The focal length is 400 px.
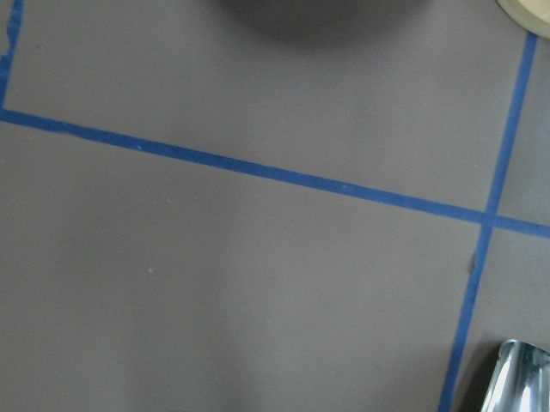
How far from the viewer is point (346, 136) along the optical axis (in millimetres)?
317

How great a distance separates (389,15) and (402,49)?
1.12 inches

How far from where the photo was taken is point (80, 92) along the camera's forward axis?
12.02 inches

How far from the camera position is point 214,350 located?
316 millimetres

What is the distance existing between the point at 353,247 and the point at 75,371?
0.240 meters

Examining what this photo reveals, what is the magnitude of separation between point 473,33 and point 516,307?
8.98 inches

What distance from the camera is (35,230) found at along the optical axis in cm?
30.7

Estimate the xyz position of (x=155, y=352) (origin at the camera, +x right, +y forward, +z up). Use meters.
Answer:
(-0.095, 0.314, -0.117)

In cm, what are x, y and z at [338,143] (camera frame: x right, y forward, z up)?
(5.0, 31.7, 4.9)

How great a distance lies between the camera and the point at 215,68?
1.018 feet

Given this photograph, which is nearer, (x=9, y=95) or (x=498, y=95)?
(x=9, y=95)

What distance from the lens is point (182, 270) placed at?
31.3 centimetres

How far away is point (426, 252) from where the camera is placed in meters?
0.323

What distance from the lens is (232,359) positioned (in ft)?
1.040

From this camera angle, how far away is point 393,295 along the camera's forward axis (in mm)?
323

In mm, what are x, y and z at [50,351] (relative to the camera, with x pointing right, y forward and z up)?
(-176, 309, -115)

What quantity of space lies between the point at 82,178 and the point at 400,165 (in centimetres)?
25.0

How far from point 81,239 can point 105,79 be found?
0.126 meters

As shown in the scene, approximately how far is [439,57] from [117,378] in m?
0.362
